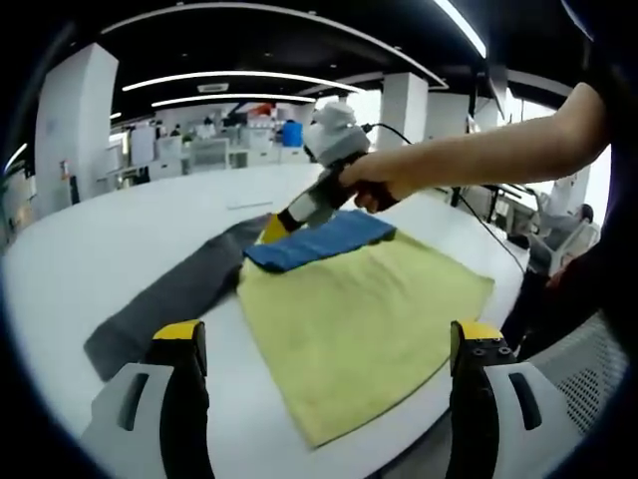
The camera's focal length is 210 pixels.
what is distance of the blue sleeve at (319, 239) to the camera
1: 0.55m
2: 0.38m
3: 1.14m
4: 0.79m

2

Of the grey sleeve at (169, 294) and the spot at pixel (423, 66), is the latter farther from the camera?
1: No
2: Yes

2

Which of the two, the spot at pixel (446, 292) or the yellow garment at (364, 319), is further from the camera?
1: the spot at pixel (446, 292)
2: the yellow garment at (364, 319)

1

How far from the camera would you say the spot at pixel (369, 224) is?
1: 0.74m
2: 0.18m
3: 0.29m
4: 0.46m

4

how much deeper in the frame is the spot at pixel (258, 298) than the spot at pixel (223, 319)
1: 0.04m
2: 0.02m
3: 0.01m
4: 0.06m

1

